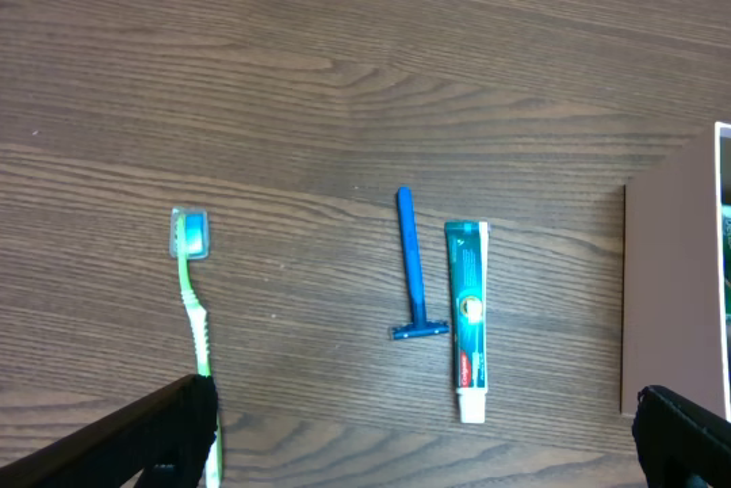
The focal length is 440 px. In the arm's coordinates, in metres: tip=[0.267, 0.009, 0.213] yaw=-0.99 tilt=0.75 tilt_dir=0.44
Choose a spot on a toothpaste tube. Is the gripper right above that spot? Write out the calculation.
Toothpaste tube: at (467, 320)
Spot straight below the gripper: (381, 381)
Offset right in the image ≈ 0.058 m
Offset up in the image ≈ 0.042 m
Image right, in the arm's axes = (cos(yaw), sin(yaw)) = (cos(-0.99), sin(-0.99)) = (0.549, -0.836)
Image up, in the arm's axes = (-sin(yaw), cos(yaw)) = (0.836, 0.549)
Move = offset right × image right + offset up × image up = 0.058 × (0.549, -0.836) + 0.042 × (0.836, 0.549) = (0.067, -0.025) m
Goal = tip + move = (0.267, 0.009) + (0.067, -0.025) = (0.334, -0.016) m
Length of the move = √(0.067² + (-0.025)²) = 0.072 m
Lined up (within 0.02 m)? 0.072 ≥ 0.02, so no
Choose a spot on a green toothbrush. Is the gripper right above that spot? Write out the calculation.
Green toothbrush: at (194, 312)
Spot straight below the gripper: (381, 381)
Offset right in the image ≈ -0.129 m
Offset up in the image ≈ 0.044 m
Image right, in the arm's axes = (cos(yaw), sin(yaw)) = (cos(-0.99), sin(-0.99)) = (0.549, -0.836)
Image up, in the arm's axes = (-sin(yaw), cos(yaw)) = (0.836, 0.549)
Move = offset right × image right + offset up × image up = -0.129 × (0.549, -0.836) + 0.044 × (0.836, 0.549) = (-0.034, 0.132) m
Goal = tip + move = (0.267, 0.009) + (-0.034, 0.132) = (0.233, 0.141) m
Length of the move = √((-0.034)² + 0.132²) = 0.136 m
Lined up (within 0.02 m)? 0.136 ≥ 0.02, so no
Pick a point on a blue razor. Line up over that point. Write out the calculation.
Blue razor: at (410, 278)
Spot straight below the gripper: (381, 381)
Offset right in the image ≈ 0.018 m
Offset up in the image ≈ 0.072 m
Image right, in the arm's axes = (cos(yaw), sin(yaw)) = (cos(-0.99), sin(-0.99)) = (0.549, -0.836)
Image up, in the arm's axes = (-sin(yaw), cos(yaw)) = (0.836, 0.549)
Move = offset right × image right + offset up × image up = 0.018 × (0.549, -0.836) + 0.072 × (0.836, 0.549) = (0.070, 0.024) m
Goal = tip + move = (0.267, 0.009) + (0.070, 0.024) = (0.337, 0.033) m
Length of the move = √(0.070² + 0.024²) = 0.074 m
Lined up already (within 0.02 m)? 0.074 ≥ 0.02, so no
